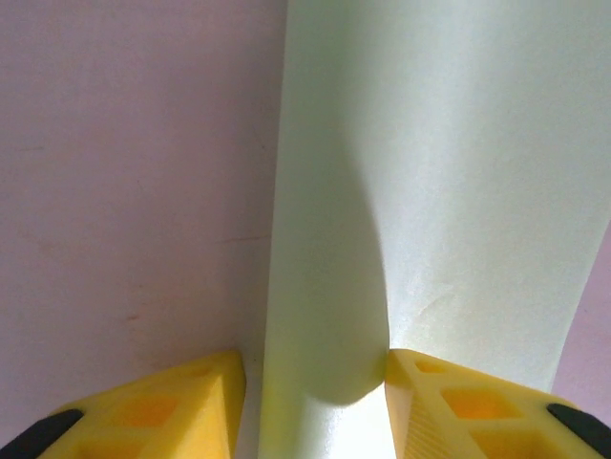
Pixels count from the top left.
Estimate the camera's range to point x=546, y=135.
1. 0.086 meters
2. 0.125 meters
1. 0.086 meters
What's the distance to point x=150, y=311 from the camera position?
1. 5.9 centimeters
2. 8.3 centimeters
2. 8.3 centimeters
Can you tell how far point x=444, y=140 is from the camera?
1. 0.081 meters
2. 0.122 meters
1. 0.081 meters
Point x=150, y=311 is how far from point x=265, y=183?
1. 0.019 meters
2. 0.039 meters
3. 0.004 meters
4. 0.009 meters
2. 0.039 meters
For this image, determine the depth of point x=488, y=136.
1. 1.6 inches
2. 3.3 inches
2. 3.3 inches
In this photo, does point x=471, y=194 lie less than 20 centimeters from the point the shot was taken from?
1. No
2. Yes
2. Yes
